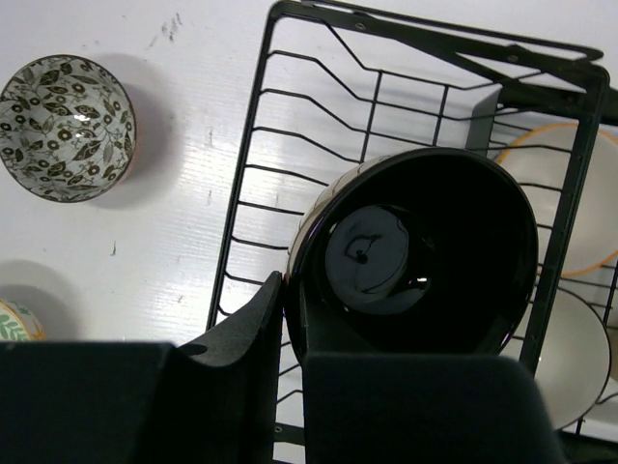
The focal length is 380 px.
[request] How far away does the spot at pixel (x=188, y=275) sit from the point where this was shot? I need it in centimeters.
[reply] 36 cm
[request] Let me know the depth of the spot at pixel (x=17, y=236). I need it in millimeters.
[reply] 366 mm
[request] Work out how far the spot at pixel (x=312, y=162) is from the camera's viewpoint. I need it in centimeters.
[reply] 35 cm
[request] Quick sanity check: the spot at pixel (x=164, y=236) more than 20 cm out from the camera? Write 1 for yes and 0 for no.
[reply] 1
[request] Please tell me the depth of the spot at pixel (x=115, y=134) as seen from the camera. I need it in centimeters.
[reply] 35 cm
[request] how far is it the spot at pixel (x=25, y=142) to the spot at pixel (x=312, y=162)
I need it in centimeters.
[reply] 25 cm
